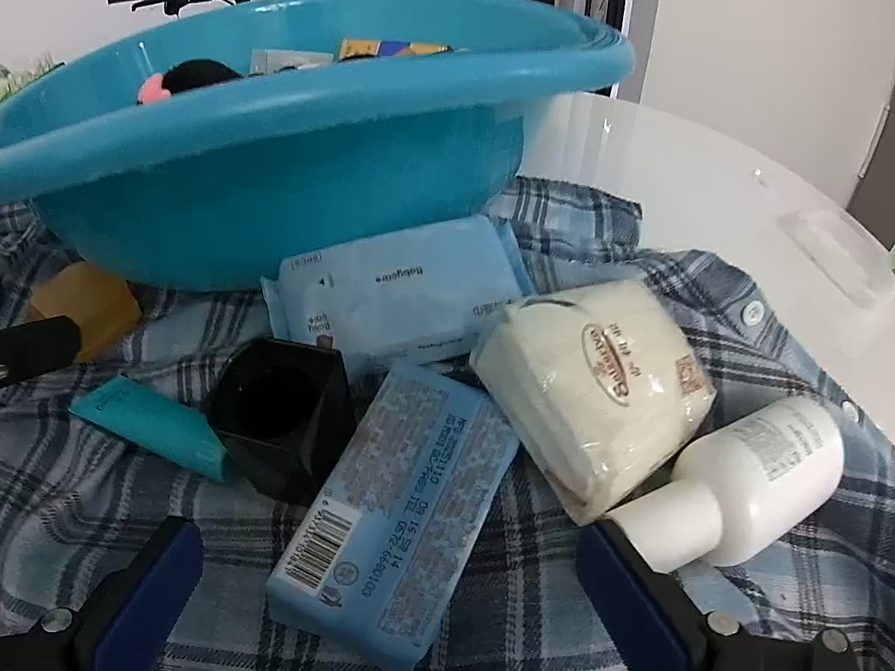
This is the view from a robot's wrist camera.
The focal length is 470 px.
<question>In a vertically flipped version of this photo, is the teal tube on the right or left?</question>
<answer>left</answer>
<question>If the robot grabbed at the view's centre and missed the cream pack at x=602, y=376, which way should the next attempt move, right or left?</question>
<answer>right</answer>
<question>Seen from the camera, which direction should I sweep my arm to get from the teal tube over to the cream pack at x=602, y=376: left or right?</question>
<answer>right</answer>
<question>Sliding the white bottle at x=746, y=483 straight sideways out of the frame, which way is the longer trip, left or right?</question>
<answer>left</answer>
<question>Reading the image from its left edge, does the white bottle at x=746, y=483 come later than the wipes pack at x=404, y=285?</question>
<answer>yes</answer>
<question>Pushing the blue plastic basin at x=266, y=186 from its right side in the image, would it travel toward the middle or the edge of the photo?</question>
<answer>the edge</answer>
